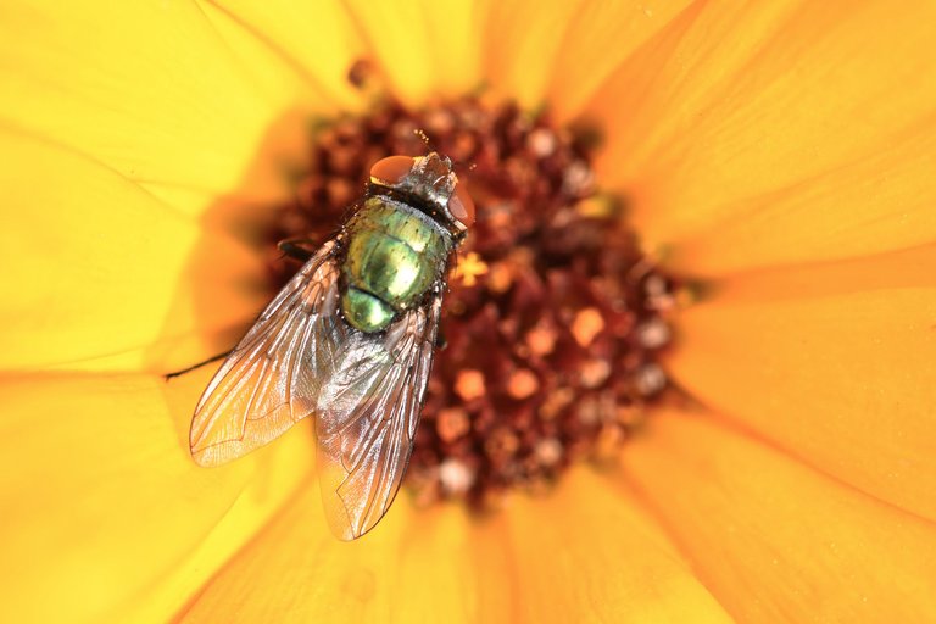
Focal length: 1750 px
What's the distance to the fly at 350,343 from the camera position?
48 millimeters.

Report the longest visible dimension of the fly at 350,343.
11 millimeters.

